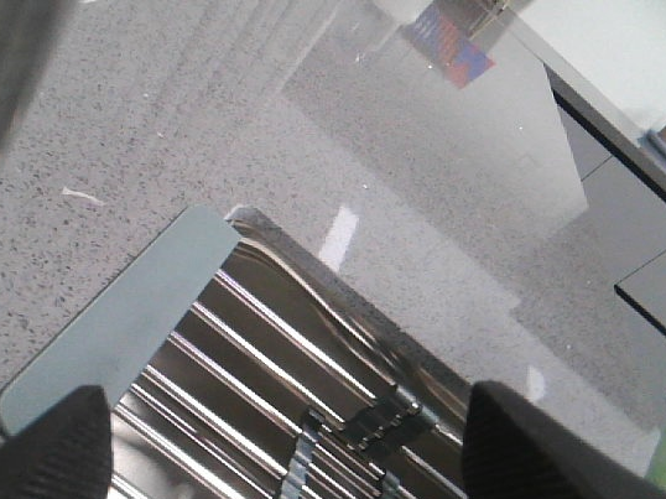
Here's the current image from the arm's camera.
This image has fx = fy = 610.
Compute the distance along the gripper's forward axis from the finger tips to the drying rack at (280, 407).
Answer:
Close to 24.4 cm.
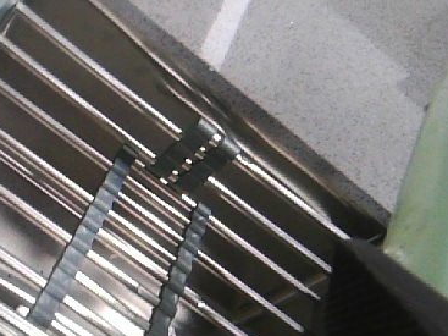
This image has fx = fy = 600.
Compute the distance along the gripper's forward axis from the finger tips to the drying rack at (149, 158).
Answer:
Close to 30.3 cm.
